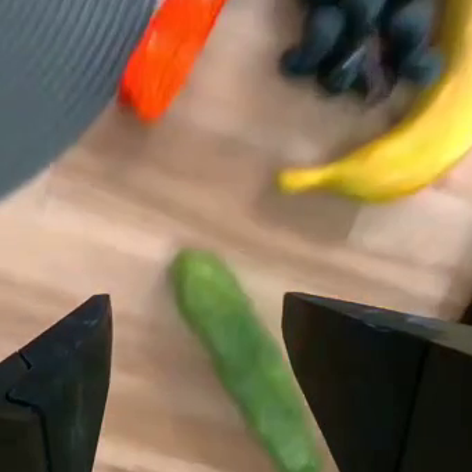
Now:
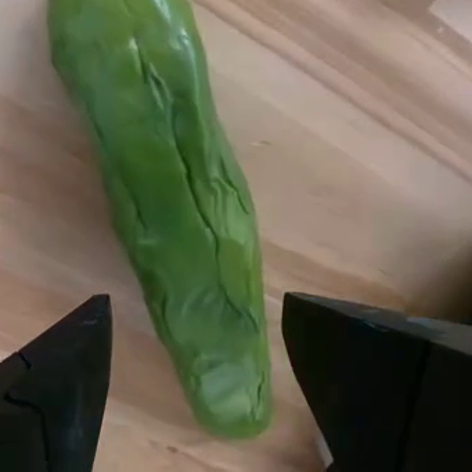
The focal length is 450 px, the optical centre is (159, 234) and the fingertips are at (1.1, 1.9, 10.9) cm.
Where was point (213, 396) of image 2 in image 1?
[287, 458]
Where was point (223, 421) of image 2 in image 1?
[295, 471]
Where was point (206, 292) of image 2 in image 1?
[272, 402]
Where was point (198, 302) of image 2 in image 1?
[268, 408]
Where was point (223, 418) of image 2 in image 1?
[294, 470]
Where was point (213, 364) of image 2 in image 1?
[287, 442]
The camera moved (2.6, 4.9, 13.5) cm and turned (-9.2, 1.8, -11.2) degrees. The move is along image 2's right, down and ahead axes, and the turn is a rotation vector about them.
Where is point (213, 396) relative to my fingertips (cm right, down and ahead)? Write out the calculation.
Same point in image 1: (287, 458)
Lens distortion: small, but there's too little parallax to triangulate reliably
Estimated depth ≈ 13.6 cm
Right of the camera = (x - centre x) × depth / focal length = (213 - 159) × 13.6 / 450 = 1.6 cm
Down from the camera = (y - centre y) × depth / focal length = (396 - 234) × 13.6 / 450 = 4.9 cm
Offset = (right, down, depth) - fingertips = (1.6, 4.9, 13.6) - (1.1, 1.9, 10.9) = (0.5, 3.0, 2.7) cm
If I closed now, would that point be between the fingertips? no
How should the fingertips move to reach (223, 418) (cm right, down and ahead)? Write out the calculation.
Same point in image 1: (294, 470)
Lens distortion: small, but there's too little parallax to triangulate reliably
Estimated depth ≈ 13.9 cm
Right of the camera = (x - centre x) × depth / focal length = (223 - 159) × 13.9 / 450 = 2.0 cm
Down from the camera = (y - centre y) × depth / focal length = (418 - 234) × 13.9 / 450 = 5.7 cm
Offset = (right, down, depth) - fingertips = (2.0, 5.7, 13.9) - (1.1, 1.9, 10.9) = (0.9, 3.8, 3.0) cm
If I closed now, would that point be between the fingertips? no
